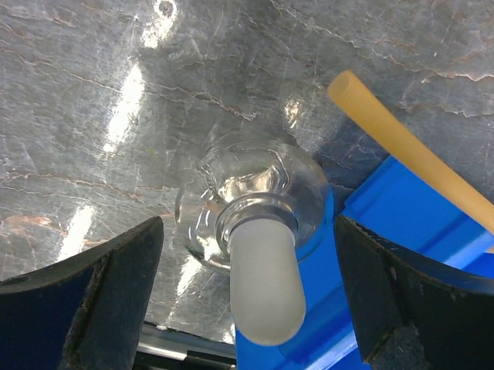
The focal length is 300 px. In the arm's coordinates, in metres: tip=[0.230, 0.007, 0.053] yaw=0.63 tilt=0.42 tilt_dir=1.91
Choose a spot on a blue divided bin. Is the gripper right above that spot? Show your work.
Blue divided bin: at (395, 204)
Spot straight below the gripper: (248, 223)
Gap right in the picture ≈ 0.086 m
Gap up in the picture ≈ -0.004 m
Picture right, in the arm's axes = (cos(yaw), sin(yaw)) = (cos(0.63), sin(0.63)) = (0.808, 0.589)
Picture up, in the arm's axes = (-sin(yaw), cos(yaw)) = (-0.589, 0.808)
Move = gap right * picture right + gap up * picture up = 0.086 * (0.808, 0.589) + (-0.004) * (-0.589, 0.808) = (0.072, 0.047) m
New position = tip + move = (0.230, 0.007) + (0.072, 0.047) = (0.302, 0.054) m
Distance to move = sqrt(0.072^2 + 0.047^2) = 0.086 m
Lined up (within 0.02 m)? 0.086 >= 0.02, so no
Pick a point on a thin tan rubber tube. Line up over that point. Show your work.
Thin tan rubber tube: at (347, 90)
Spot straight below the gripper: (248, 223)
Gap right in the picture ≈ 0.017 m
Gap up in the picture ≈ 0.073 m
Picture right, in the arm's axes = (cos(yaw), sin(yaw)) = (cos(0.63), sin(0.63)) = (0.808, 0.589)
Picture up, in the arm's axes = (-sin(yaw), cos(yaw)) = (-0.589, 0.808)
Move = gap right * picture right + gap up * picture up = 0.017 * (0.808, 0.589) + 0.073 * (-0.589, 0.808) = (-0.029, 0.069) m
New position = tip + move = (0.230, 0.007) + (-0.029, 0.069) = (0.201, 0.076) m
Distance to move = sqrt((-0.029)^2 + 0.069^2) = 0.075 m
Lined up already (within 0.02 m)? 0.075 >= 0.02, so no
